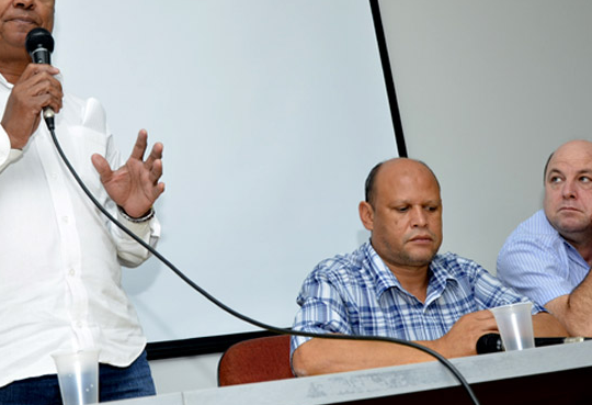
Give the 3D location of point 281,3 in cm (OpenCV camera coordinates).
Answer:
(-4, -60, 263)

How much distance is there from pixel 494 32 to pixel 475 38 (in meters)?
0.09

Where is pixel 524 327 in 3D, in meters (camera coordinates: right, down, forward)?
(0.34, 0.18, 1.30)

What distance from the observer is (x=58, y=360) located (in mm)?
1081

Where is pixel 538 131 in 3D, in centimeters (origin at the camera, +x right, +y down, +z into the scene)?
(83, -24, 301)

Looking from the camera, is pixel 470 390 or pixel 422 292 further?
pixel 422 292

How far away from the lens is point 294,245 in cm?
246

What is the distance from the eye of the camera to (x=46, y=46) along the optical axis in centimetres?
151

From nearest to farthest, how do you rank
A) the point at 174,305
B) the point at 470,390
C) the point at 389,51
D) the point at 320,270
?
the point at 470,390 → the point at 320,270 → the point at 174,305 → the point at 389,51

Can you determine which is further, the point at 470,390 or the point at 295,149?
the point at 295,149

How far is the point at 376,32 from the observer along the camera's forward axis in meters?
2.80

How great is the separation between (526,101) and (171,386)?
159 cm

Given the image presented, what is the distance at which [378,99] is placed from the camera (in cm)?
274

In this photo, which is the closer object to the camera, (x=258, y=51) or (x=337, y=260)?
(x=337, y=260)

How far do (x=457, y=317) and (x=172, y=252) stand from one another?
2.50 ft

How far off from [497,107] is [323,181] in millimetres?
777

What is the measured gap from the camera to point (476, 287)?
2017 mm

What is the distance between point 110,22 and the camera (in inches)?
91.9

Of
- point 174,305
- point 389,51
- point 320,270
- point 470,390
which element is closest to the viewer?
point 470,390

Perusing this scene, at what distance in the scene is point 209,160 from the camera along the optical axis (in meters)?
2.39

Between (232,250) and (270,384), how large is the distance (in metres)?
1.43

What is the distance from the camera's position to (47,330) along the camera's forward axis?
1.49m

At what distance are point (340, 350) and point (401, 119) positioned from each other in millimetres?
1333
